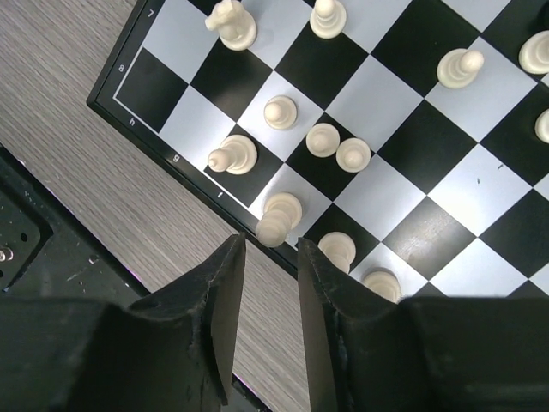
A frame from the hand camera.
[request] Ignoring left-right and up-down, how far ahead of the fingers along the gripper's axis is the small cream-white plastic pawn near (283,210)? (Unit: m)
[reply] Approximately 0.021 meters
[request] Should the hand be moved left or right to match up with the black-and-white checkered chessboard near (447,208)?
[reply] Right
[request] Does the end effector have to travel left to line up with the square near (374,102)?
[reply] Nope
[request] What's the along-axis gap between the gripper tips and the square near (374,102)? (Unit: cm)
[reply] Approximately 5.2 centimeters
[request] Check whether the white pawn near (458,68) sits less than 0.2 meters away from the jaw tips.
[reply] Yep
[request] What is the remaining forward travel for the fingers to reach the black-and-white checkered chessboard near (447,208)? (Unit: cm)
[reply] Approximately 1.8 centimeters
